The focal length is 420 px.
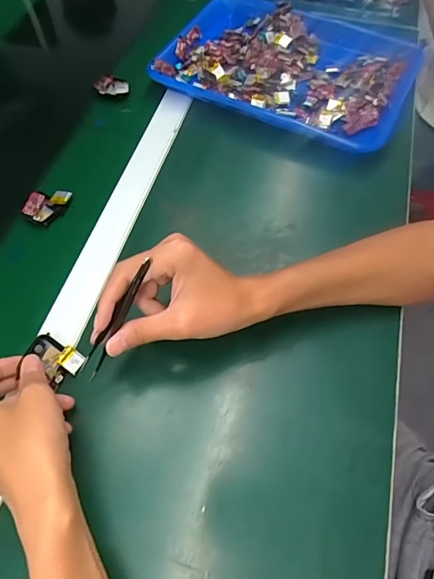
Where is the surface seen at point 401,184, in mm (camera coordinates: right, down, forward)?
(226, -129, 516)

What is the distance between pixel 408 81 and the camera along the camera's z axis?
1.901 ft

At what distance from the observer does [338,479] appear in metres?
0.340

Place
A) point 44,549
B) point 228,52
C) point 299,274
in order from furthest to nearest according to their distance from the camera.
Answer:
point 228,52 > point 299,274 > point 44,549

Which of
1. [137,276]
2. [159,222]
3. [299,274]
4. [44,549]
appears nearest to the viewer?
[44,549]

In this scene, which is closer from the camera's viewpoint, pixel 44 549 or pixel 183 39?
pixel 44 549

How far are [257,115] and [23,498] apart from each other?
483 mm

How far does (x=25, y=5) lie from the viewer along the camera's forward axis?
2041 millimetres

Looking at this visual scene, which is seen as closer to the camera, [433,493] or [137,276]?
[137,276]

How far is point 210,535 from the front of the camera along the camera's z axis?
0.322m

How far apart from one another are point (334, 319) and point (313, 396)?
78mm

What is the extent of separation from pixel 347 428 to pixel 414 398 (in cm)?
82.6

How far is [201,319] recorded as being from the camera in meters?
0.323

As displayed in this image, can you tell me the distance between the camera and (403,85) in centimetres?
57.5

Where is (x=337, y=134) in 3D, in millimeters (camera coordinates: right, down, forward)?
(150, -194, 523)

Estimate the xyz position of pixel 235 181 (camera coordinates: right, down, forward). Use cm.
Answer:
(2.3, -13.3, 51.0)

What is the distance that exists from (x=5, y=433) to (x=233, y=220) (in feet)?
1.034

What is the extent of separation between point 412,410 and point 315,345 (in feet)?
2.652

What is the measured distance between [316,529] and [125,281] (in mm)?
240

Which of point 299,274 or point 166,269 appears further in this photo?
point 299,274

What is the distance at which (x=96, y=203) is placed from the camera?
0.492m

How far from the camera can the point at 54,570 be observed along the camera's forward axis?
23.8cm

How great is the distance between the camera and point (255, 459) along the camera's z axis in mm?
350
